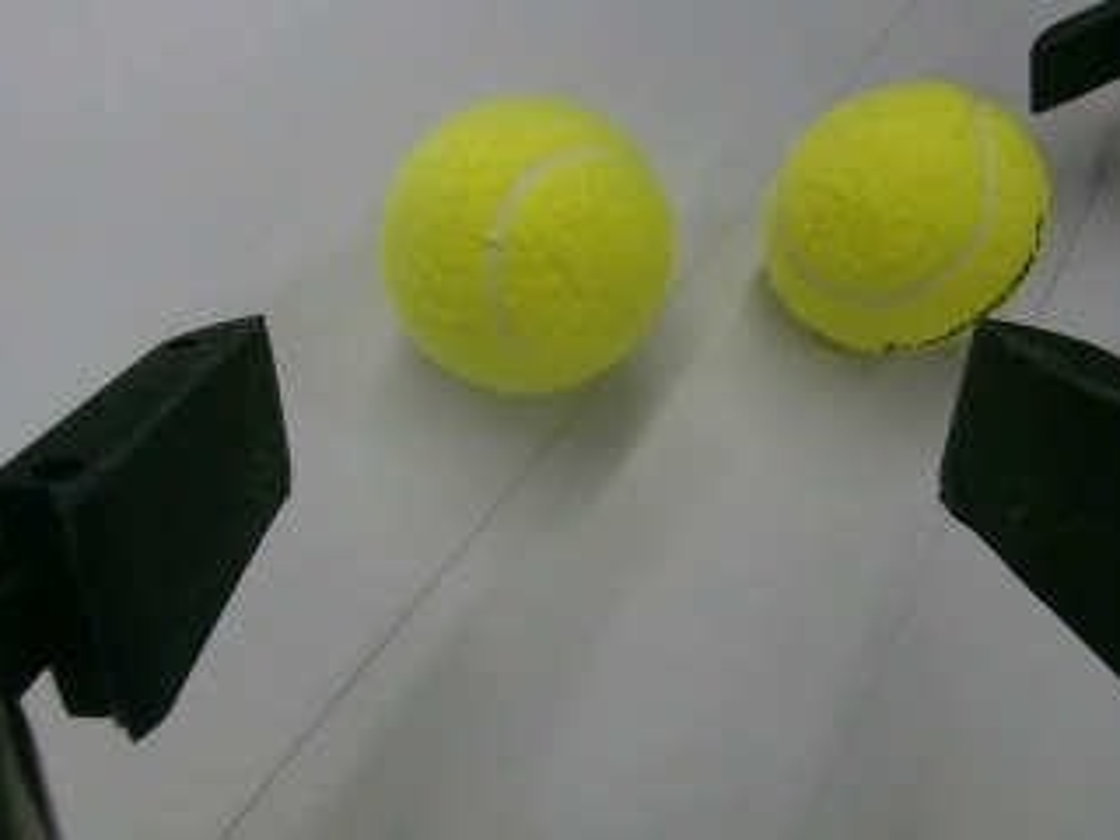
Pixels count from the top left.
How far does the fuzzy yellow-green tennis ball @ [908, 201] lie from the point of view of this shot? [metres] Around 0.165 m
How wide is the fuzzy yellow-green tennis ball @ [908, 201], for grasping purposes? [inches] Around 2.3 in
